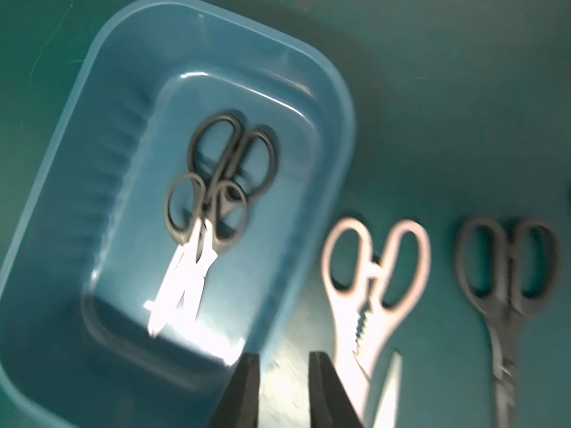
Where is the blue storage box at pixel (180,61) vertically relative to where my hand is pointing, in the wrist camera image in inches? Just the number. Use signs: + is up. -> +3
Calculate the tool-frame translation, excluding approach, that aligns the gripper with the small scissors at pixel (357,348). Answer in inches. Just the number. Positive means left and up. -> (-3, -4)
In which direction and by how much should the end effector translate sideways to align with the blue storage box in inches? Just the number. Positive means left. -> +3
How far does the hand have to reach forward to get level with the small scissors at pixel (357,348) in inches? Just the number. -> 4
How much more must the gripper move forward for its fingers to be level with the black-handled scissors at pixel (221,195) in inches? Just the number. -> 6
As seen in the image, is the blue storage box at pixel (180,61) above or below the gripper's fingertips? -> above
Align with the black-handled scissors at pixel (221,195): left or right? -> left
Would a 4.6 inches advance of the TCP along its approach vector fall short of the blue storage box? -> yes
